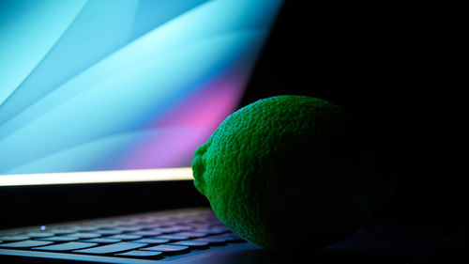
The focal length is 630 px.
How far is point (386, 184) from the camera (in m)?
0.220
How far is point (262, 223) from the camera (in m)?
0.208
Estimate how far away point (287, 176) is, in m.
0.203
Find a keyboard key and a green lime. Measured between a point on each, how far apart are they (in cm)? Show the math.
Keyboard key: pixel (112, 248), depth ≈ 23.2 cm
Green lime: pixel (284, 173), depth ≈ 20.3 cm
Gap across the image ≈ 6.8 cm
Depth gap = 23.2 − 20.3 = 2.9 cm
Straight-line distance = √(gap across the image² + depth gap²) = √(6.8² + 2.9²) = 7.4 cm
